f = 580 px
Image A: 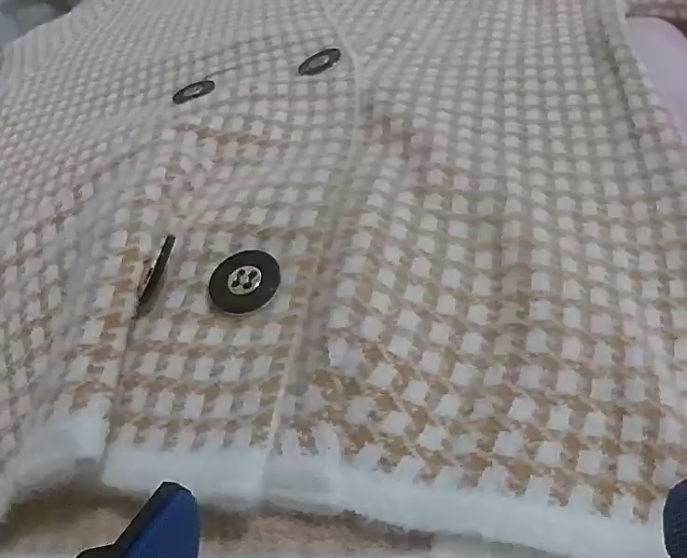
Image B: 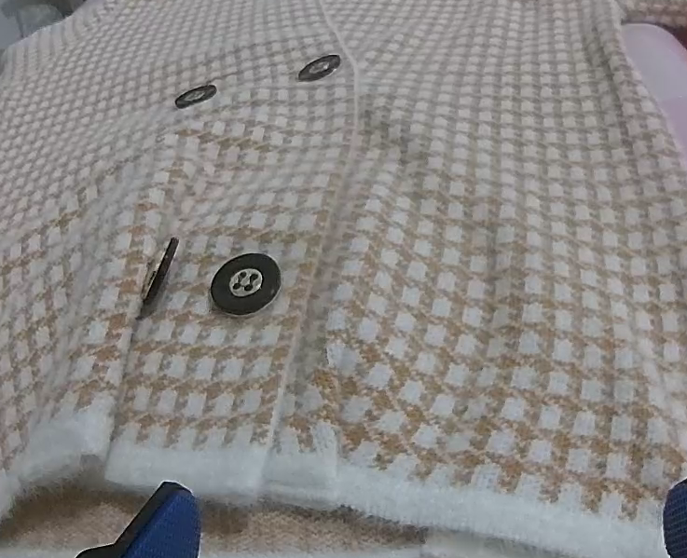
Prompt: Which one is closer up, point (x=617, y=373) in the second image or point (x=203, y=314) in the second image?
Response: It looks like point (x=617, y=373) in the second image is nearer.

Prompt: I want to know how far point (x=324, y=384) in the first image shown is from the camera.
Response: Roughly 17.7 centimeters.

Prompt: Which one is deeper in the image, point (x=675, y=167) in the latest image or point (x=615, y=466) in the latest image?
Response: Probably point (x=675, y=167) in the latest image.

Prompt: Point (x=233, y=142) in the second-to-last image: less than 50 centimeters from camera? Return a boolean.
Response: true

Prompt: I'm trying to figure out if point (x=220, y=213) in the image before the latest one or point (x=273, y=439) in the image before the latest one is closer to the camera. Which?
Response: It's point (x=273, y=439) in the image before the latest one.

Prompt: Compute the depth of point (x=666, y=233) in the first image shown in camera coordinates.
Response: Depth: 21.2 centimeters.

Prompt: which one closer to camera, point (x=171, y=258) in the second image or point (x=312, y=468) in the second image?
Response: Point (x=312, y=468) in the second image is in front.

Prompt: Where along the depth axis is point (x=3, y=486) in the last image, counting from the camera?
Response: Somewhere near 17.5 centimeters.

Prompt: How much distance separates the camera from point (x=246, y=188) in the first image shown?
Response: Roughly 24.6 centimeters from the viewpoint.

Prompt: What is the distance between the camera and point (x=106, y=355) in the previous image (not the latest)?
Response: I'd say 17.8 centimeters.

